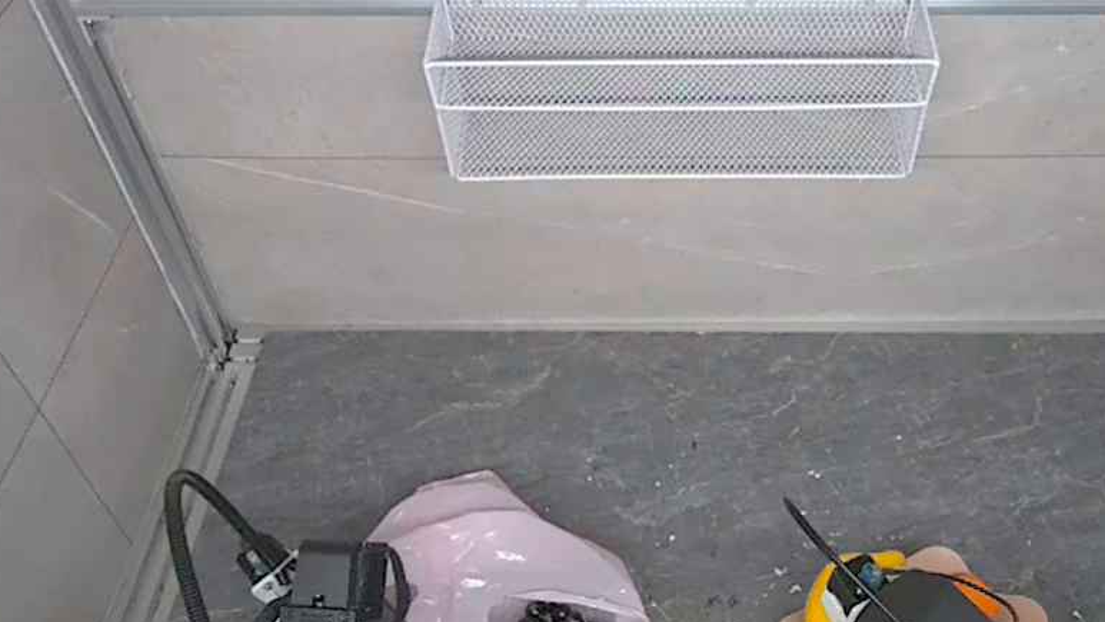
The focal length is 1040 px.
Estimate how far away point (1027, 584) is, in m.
1.02
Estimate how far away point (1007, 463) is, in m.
1.11
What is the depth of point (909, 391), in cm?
117.3
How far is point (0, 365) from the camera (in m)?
0.88
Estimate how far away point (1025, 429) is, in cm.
114.4
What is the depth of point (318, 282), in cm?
121.4
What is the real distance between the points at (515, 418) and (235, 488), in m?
0.30
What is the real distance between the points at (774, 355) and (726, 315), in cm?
9.0
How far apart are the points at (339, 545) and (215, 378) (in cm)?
67.1
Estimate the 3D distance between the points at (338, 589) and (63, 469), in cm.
47.5
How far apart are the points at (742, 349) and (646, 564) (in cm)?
31.2
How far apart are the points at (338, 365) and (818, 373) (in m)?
0.55
